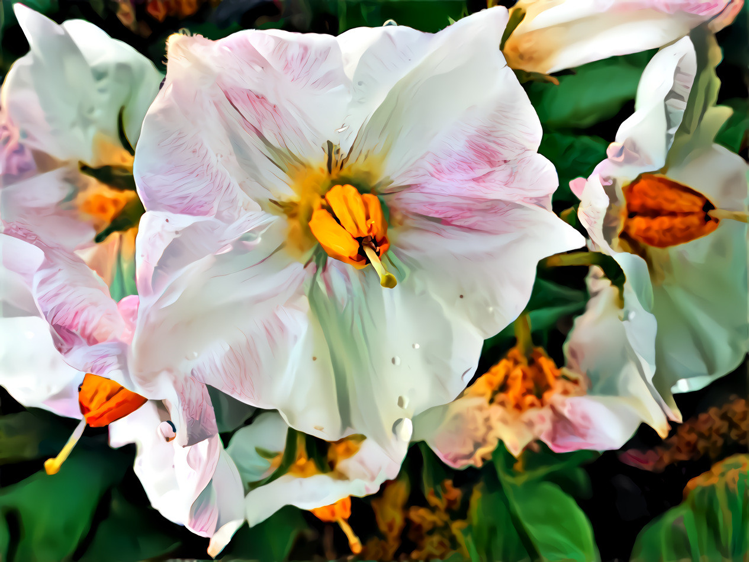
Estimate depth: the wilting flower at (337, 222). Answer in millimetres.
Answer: 55 millimetres
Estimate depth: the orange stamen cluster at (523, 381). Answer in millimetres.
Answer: 60 millimetres
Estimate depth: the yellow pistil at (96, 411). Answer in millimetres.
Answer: 58 millimetres
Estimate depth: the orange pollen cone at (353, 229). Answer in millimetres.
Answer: 54 millimetres
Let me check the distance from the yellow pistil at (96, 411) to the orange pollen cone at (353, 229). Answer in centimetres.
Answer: 2.6 centimetres
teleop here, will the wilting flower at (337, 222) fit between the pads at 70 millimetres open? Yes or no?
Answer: yes
